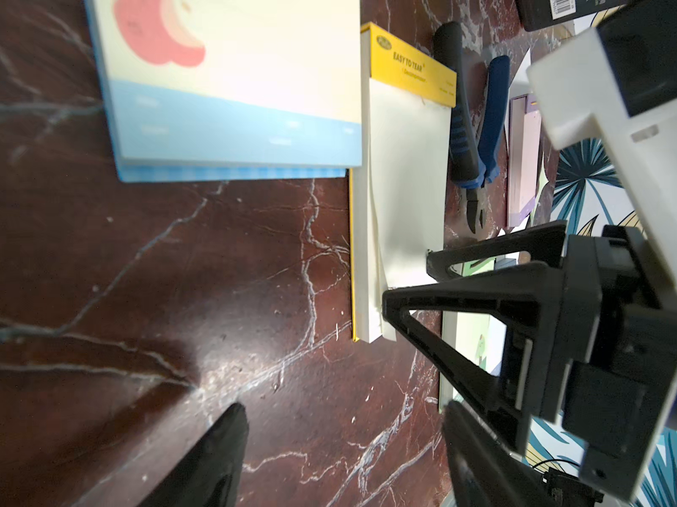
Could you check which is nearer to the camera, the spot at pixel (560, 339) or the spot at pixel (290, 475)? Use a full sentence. Between the spot at pixel (560, 339) and the spot at pixel (290, 475), the one that comes first in depth is the spot at pixel (560, 339).
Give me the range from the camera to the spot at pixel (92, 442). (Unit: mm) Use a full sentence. From the viewpoint of this photo, the spot at pixel (92, 442) is 85 mm away.
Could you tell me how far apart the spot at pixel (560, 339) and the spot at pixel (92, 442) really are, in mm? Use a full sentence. The actual distance between the spot at pixel (560, 339) and the spot at pixel (92, 442) is close to 149 mm.
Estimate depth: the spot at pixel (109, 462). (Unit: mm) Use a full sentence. The spot at pixel (109, 462) has a depth from the camera of 88 mm.
